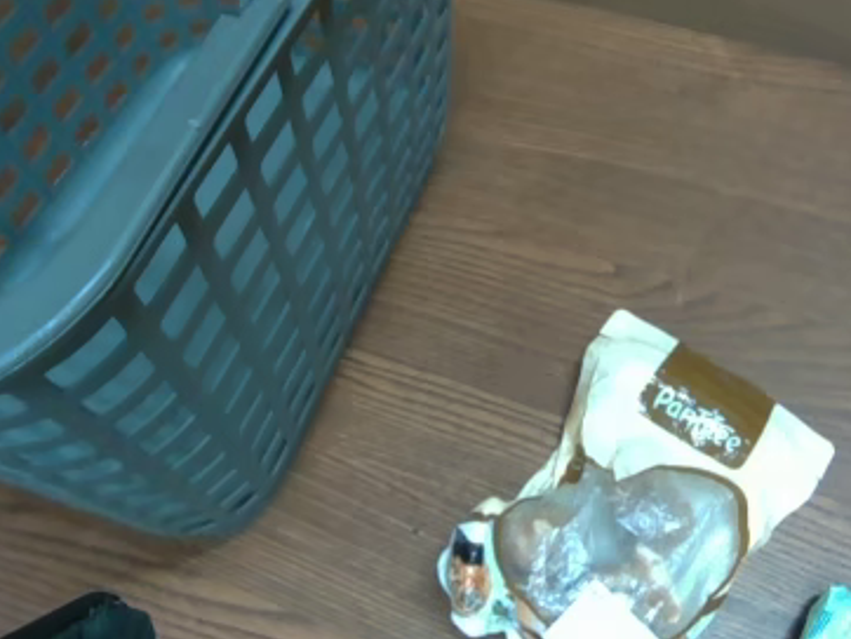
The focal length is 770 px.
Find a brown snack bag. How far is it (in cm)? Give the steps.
Pixel: (588, 567)
Edges: (531, 480), (716, 608)
Apparent size = sqrt((716 - 531)^2 + (608 - 480)^2) = 225 px
Physical size: about 12.2 cm
Depth = focal length * physical size / apparent size = 770 * 12.2 / 225 = 41.8 cm
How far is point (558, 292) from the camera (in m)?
0.52
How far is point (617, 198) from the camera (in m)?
0.55
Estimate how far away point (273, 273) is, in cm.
31.8
